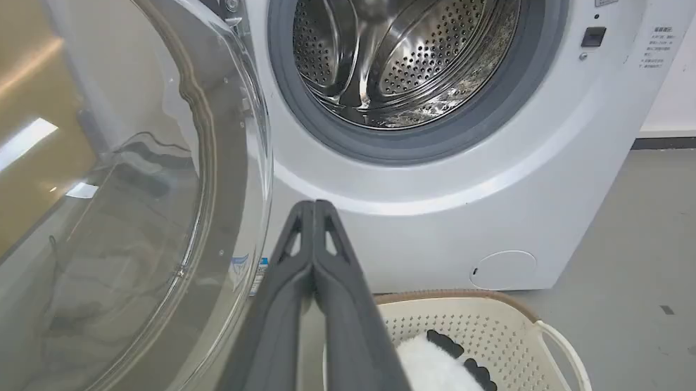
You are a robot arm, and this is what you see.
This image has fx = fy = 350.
The distance between the lens and pixel column 662, row 377 is 0.57 m.
Weighing pixel column 448, row 27 against pixel column 509, row 216 for camera distance, the nearer is pixel column 509, row 216.
As the crow flies, pixel column 509, row 216 to pixel column 646, row 86 is 0.24 m.
The camera's distance to pixel column 350, row 195 comes out to 0.54 m.
Pixel column 686, row 356 sits 0.60 m from the camera.
Straight-line distance, pixel column 448, row 27 to pixel column 350, row 195: 0.46 m.
The distance from the camera to pixel column 661, row 49 is 0.40 m.
